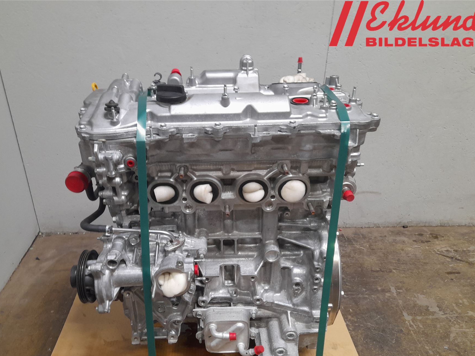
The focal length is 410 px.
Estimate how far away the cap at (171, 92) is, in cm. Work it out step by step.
Opposite edges: (155, 94), (186, 96)
Actual span ≈ 6.1 cm
Span in pixels = sqrt((186 - 155)^2 + (96 - 94)^2) = 31 px
Distance from the camera = focal length * actual span / span in pixels = 410 * 6.1 / 31 = 80.7 cm
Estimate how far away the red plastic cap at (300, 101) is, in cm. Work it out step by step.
Opposite edges: (291, 101), (309, 100)
Actual span ≈ 3.5 cm
Span in pixels = sqrt((309 - 291)^2 + (101 - 100)^2) = 18 px
Distance from the camera = focal length * actual span / span in pixels = 410 * 3.5 / 18 = 79.7 cm
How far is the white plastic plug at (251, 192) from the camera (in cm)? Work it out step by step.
Opposite edges: (241, 192), (264, 192)
Actual span ≈ 4.5 cm
Span in pixels = 264 - 241 = 23 px
Distance from the camera = focal length * actual span / span in pixels = 410 * 4.5 / 23 = 80.2 cm
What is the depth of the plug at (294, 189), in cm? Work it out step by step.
Opposite edges: (280, 191), (306, 191)
Actual span ≈ 5.1 cm
Span in pixels = 306 - 280 = 26 px
Distance from the camera = focal length * actual span / span in pixels = 410 * 5.1 / 26 = 80.4 cm
